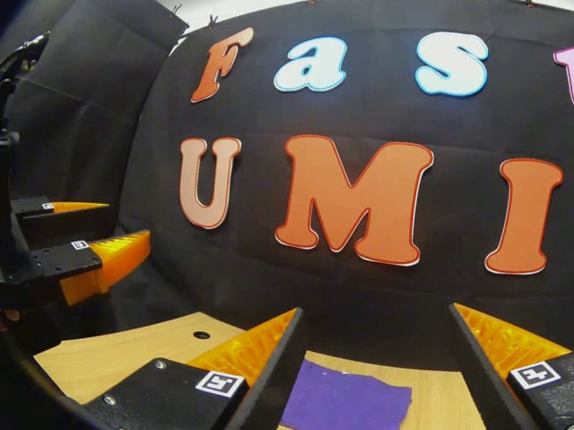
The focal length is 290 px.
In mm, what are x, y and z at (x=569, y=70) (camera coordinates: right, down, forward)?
(683, -425, 340)

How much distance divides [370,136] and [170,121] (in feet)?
2.425

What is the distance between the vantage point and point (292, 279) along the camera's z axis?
2.399ft

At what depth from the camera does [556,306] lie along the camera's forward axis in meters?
0.423

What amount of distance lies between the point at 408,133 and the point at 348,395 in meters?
0.705

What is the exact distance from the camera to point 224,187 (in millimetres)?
792

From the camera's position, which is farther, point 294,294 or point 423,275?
point 294,294

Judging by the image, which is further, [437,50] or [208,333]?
[208,333]

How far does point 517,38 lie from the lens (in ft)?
1.319

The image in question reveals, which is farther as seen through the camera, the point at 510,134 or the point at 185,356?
the point at 185,356

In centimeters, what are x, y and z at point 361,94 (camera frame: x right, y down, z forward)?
(16.6, -33.2, 60.5)

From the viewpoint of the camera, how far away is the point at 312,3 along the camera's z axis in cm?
67.8

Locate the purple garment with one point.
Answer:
(348, 412)

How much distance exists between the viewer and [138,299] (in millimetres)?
902

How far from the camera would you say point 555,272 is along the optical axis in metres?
0.425

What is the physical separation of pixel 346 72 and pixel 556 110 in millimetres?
550

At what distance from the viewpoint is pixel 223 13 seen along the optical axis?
2.936ft

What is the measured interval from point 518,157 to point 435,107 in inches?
9.22
